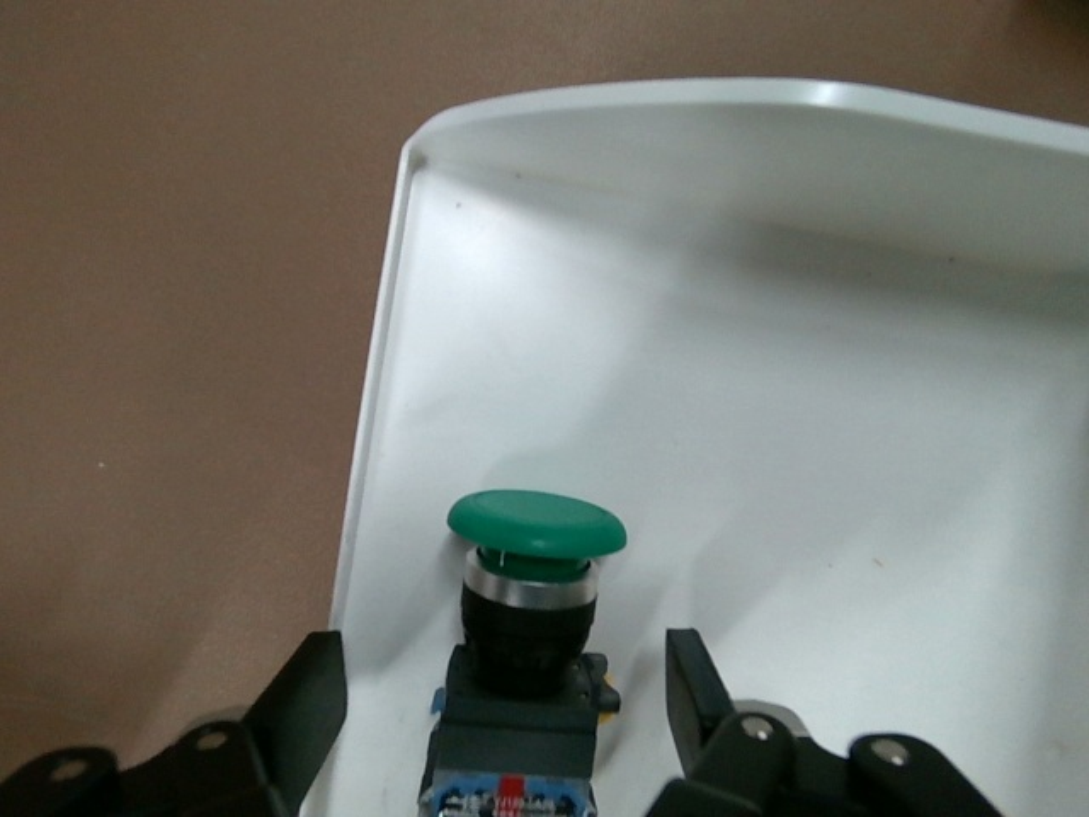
the green-capped button seen at <535, 535>_width: 0.04 m
depth of the green-capped button seen at <535, 535>: 0.13 m
